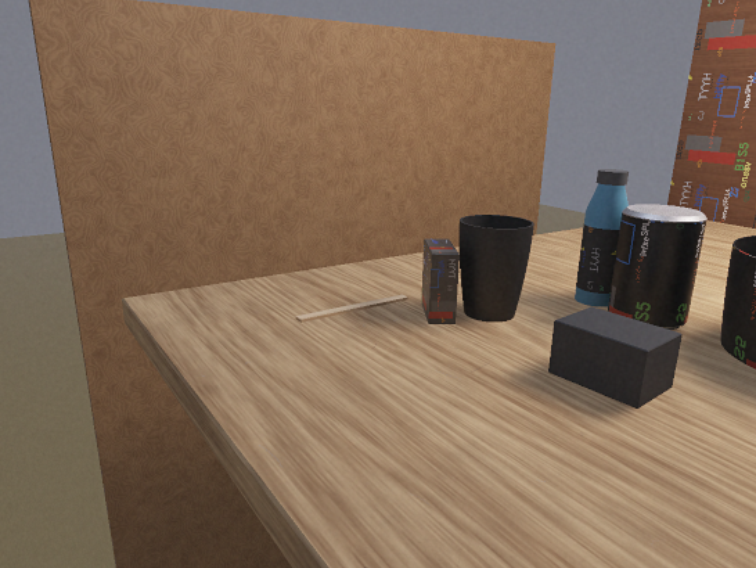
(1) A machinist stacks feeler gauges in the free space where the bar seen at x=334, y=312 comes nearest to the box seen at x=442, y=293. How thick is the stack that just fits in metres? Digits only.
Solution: 0.018
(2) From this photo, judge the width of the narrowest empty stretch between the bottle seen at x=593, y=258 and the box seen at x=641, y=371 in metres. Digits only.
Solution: 0.140
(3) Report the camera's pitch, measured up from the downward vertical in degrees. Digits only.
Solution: 73
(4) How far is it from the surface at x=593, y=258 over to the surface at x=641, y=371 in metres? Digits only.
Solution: 0.228
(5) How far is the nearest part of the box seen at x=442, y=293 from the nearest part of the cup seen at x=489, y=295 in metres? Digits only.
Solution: 0.005
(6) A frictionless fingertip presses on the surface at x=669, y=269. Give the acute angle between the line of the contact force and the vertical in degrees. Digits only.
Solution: 90
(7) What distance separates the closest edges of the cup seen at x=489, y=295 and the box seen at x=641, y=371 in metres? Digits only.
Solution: 0.088
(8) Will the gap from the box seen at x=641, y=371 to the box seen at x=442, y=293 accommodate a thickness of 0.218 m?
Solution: no
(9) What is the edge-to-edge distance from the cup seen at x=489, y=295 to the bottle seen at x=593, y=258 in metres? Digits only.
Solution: 0.076
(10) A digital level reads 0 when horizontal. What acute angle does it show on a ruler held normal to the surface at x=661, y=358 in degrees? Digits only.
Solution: 0
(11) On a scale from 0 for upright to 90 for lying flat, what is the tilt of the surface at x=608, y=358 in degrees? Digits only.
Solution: 0
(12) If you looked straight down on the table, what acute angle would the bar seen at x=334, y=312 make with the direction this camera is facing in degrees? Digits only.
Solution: 56
